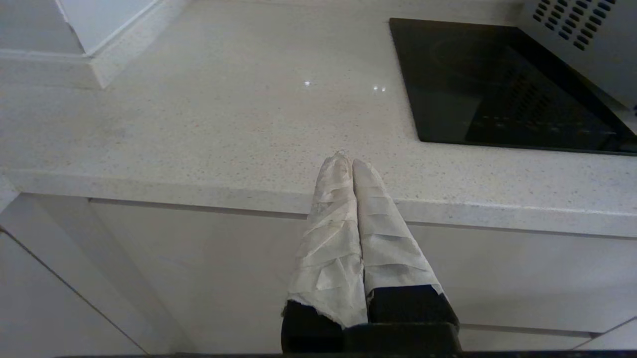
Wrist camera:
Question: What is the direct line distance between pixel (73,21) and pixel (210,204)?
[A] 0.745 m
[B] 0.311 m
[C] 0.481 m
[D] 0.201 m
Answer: [B]

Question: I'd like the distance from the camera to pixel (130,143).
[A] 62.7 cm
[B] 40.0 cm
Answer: [B]

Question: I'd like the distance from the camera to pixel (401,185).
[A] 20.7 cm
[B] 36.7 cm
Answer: [B]

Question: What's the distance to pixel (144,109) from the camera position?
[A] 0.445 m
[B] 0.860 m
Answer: [A]

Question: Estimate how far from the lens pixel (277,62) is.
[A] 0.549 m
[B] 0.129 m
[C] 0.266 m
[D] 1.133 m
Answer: [A]

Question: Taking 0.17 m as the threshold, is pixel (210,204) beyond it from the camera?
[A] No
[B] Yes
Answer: [B]

